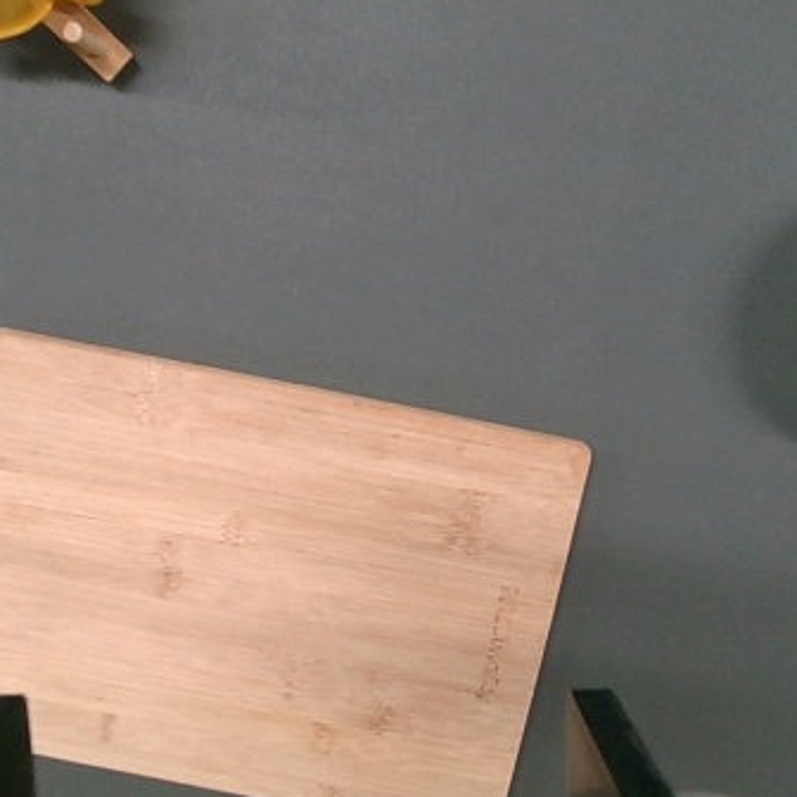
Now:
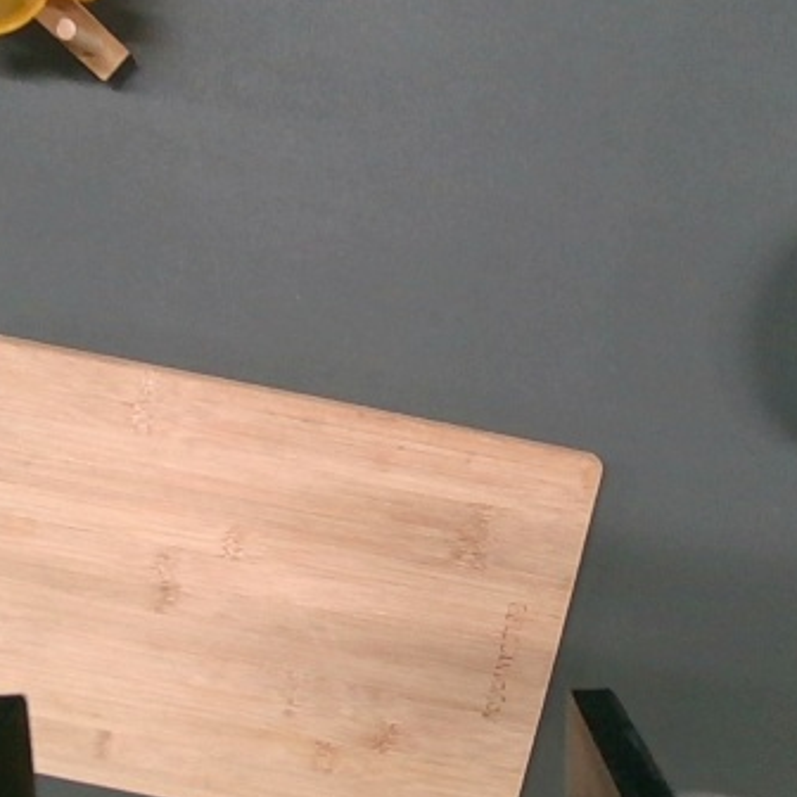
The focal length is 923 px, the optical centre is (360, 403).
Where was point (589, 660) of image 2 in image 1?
[580, 644]
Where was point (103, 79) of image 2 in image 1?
[107, 80]
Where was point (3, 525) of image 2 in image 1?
[10, 513]
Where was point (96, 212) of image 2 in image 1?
[100, 209]
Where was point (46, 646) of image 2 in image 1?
[51, 631]
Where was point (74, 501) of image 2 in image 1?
[79, 490]
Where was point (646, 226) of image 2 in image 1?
[632, 221]
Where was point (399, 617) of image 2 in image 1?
[395, 601]
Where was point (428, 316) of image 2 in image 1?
[422, 309]
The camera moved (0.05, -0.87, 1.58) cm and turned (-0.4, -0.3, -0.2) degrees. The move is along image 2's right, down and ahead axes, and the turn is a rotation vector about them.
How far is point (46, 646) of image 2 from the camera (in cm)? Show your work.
In image 1: (51, 631)
Lens distortion: small
Without the rotation = (51, 631) rotated by (0.4, 0.3, 0.2) degrees = (56, 623)
Disparity in y = 623 - 646 = -23 px
Pixels from centre = 623 - 403 = 220 px
Depth = (focal length × move down - pixels from centre × move ahead) / disparity = (923 × (-0.87) - 220 × 1.58) / (-23) = (-803.01 - 347.6) / (-23) = -1150.61 / (-23) = 50.0 cm
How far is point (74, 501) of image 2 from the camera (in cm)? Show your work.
In image 1: (79, 490)
Lens distortion: small
Without the rotation = (79, 490) rotated by (0.4, 0.3, 0.2) degrees = (84, 482)
Disparity in y = 482 - 501 = -19 px
Pixels from centre = 482 - 403 = 79 px
Depth = (focal length × move down - pixels from centre × move ahead) / disparity = (923 × (-0.87) - 79 × 1.58) / (-19) = (-803.01 - 124.82) / (-19) = -927.83 / (-19) = 48.8 cm
